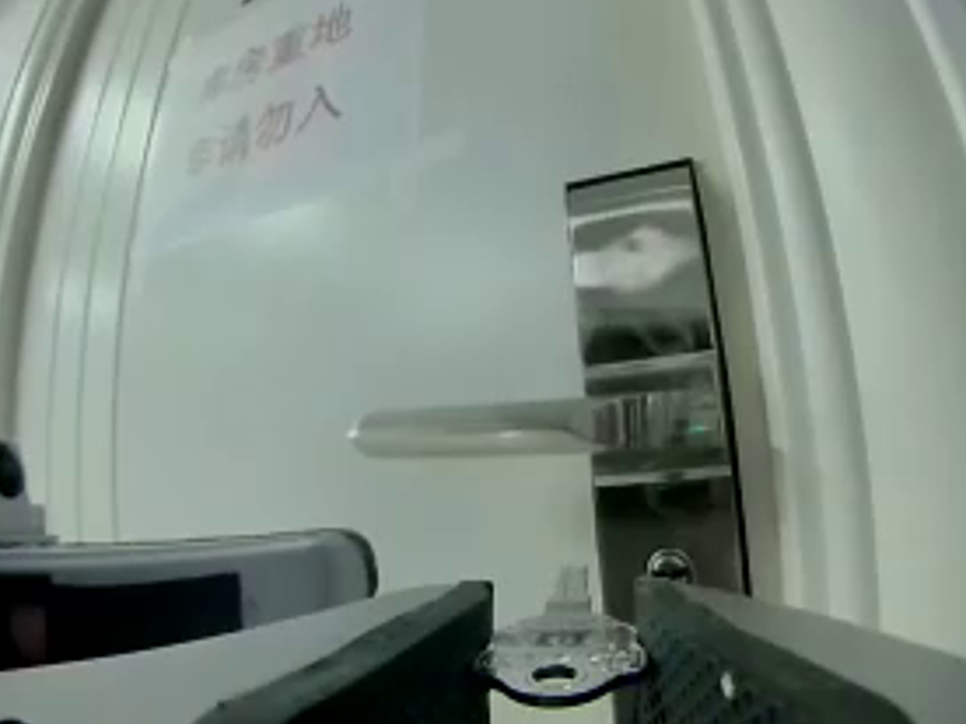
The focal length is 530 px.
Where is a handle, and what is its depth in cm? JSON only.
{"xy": [579, 421], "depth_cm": 18.5}
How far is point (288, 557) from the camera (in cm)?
11.4
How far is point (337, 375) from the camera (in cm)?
30.7
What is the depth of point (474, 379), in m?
0.277
